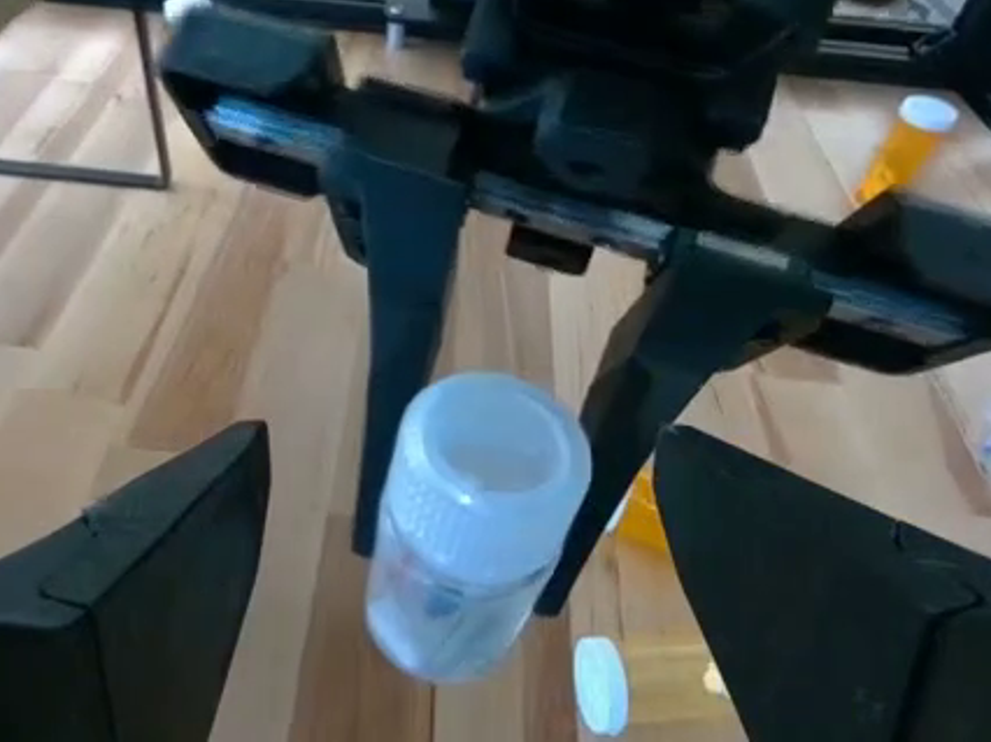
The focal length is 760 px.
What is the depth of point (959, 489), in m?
0.301
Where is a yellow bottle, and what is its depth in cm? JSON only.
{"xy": [929, 115], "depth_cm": 39.3}
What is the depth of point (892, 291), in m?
0.152
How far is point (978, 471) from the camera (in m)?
0.309
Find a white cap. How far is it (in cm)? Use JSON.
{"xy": [489, 466], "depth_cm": 12.4}
